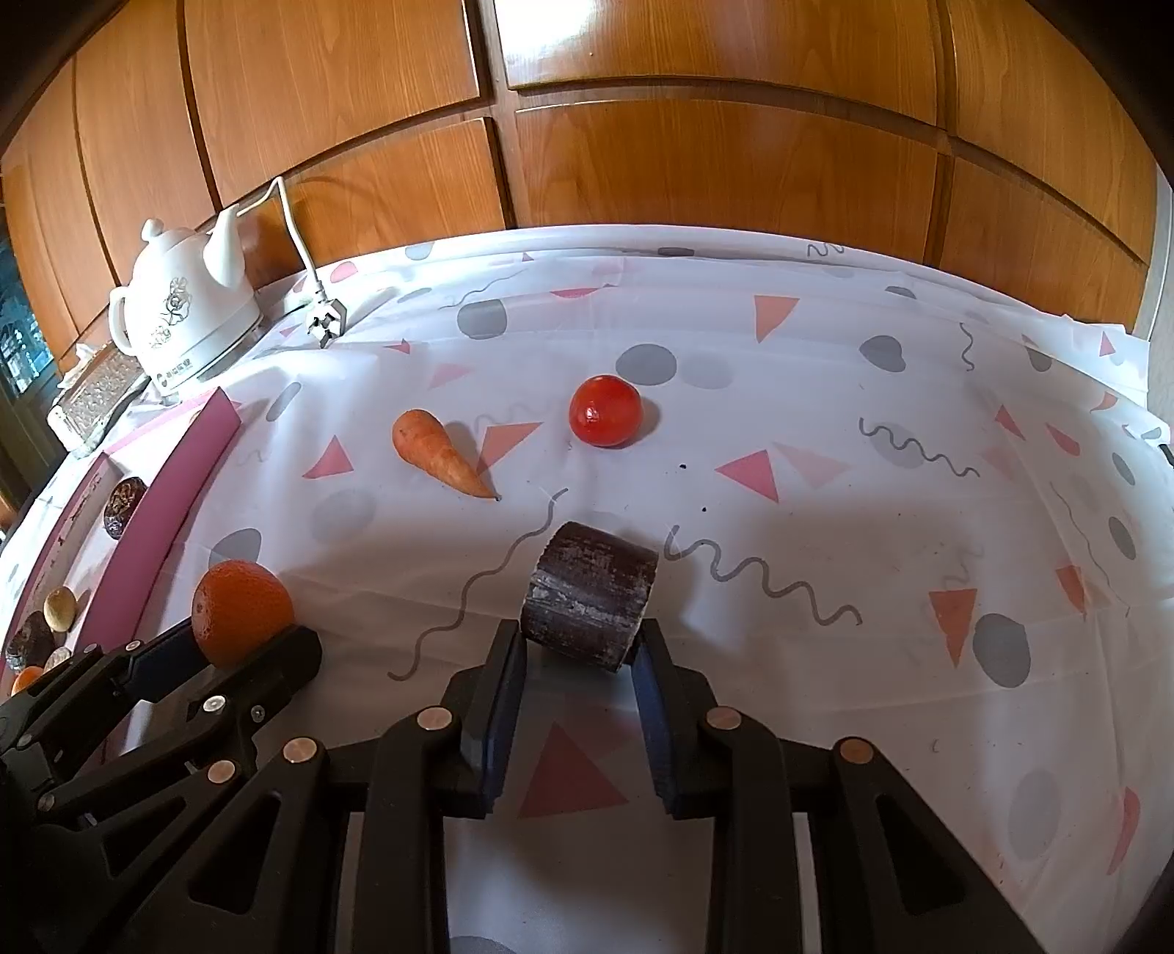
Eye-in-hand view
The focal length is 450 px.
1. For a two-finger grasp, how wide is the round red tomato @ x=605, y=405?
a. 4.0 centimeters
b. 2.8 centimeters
b
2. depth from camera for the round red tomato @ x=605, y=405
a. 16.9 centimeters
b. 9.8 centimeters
a
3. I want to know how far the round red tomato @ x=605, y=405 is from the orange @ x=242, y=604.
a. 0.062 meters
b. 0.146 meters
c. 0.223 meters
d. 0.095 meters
b
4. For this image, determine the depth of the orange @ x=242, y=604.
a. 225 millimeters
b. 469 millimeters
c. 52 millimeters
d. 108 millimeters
d
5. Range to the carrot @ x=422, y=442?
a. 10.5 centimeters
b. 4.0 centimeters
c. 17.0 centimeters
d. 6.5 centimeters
c
